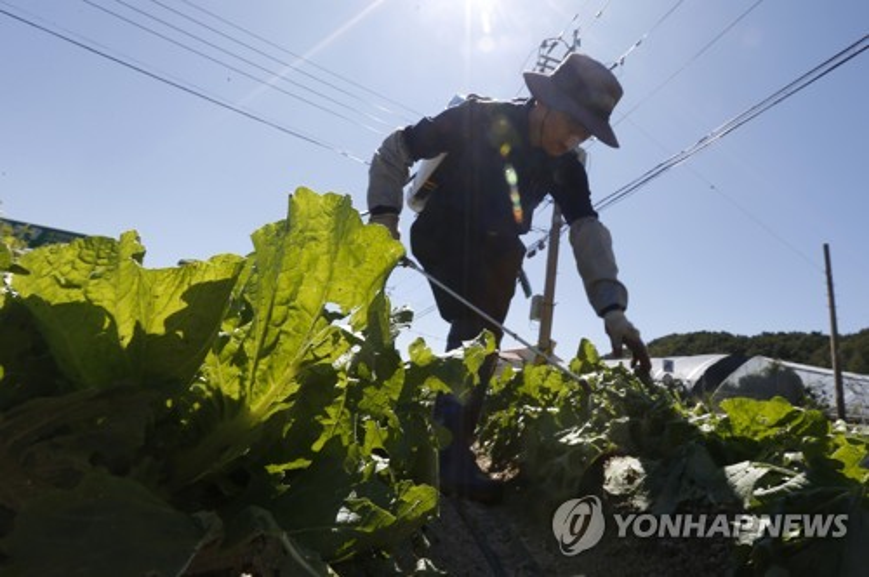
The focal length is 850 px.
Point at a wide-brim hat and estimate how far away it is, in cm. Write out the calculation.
Pixel: (581, 92)
Edge pixels: (527, 72), (617, 139)
Span in the image = sqrt((617 - 527)**2 + (139 - 72)**2) = 112 px
True span ~ 38.4 cm
Distance = focal length * true span / span in the image = 850 * 38.4 / 112 = 291.4 cm
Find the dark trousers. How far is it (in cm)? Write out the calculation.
Pixel: (480, 289)
Edge pixels: (466, 232), (468, 445)
Span in the image = sqrt((468 - 466)**2 + (445 - 232)**2) = 213 px
True span ~ 68.4 cm
Distance = focal length * true span / span in the image = 850 * 68.4 / 213 = 273.0 cm
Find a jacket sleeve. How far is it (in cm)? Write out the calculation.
Pixel: (598, 265)
Edge pixels: (583, 218), (612, 310)
Span in the image = sqrt((612 - 583)**2 + (310 - 218)**2) = 96 px
True span ~ 33.1 cm
Distance = focal length * true span / span in the image = 850 * 33.1 / 96 = 293.1 cm
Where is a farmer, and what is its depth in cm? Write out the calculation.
Pixel: (501, 214)
Edge pixels: (456, 492), (529, 72)
Span in the image = sqrt((529 - 456)**2 + (492 - 72)**2) = 426 px
True span ~ 141.2 cm
Distance = focal length * true span / span in the image = 850 * 141.2 / 426 = 281.7 cm
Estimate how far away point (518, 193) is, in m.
2.86
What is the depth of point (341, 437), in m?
1.36
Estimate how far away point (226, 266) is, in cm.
123.1
